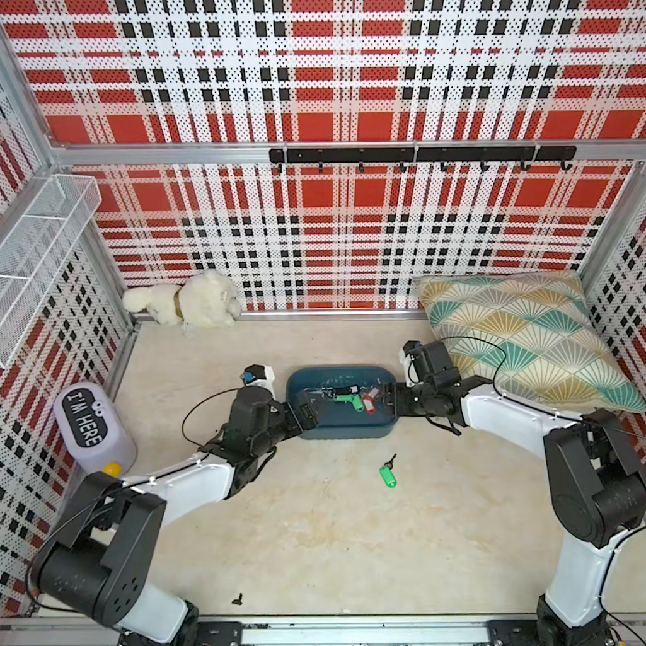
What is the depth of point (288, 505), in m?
0.91
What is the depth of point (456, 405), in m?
0.71
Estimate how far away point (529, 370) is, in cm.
94.5
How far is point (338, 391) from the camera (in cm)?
105.8
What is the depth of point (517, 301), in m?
1.03
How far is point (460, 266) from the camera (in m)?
1.19
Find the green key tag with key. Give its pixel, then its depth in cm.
(386, 470), 95.4 cm
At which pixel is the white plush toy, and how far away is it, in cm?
(207, 299), 114.1 cm
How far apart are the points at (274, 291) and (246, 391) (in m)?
0.57
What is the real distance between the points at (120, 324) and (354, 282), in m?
0.64
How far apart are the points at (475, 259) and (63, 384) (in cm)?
100.3
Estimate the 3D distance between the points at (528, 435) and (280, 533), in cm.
50.7
